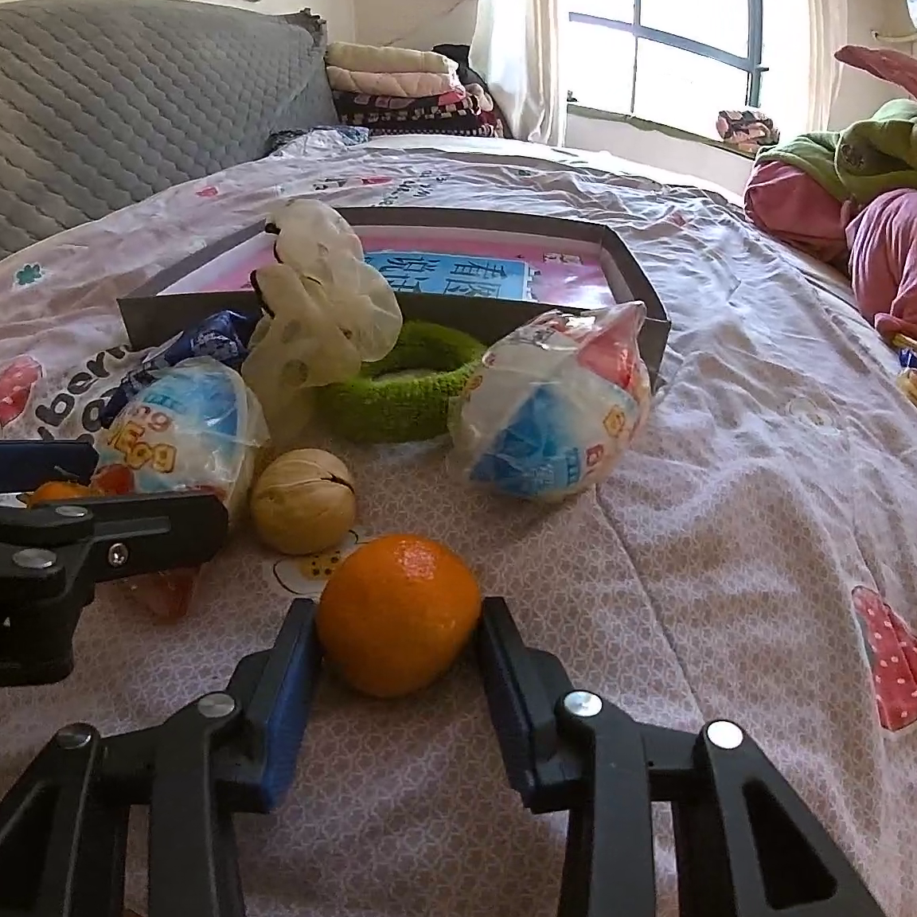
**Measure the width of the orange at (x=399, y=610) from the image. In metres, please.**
0.038

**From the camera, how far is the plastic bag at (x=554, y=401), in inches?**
4.7

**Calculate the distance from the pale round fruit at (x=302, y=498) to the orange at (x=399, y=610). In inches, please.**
2.0

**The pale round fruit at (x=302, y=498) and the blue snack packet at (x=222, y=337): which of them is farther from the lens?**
blue snack packet

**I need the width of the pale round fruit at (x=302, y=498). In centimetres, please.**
3.1

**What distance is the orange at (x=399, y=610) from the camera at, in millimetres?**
100

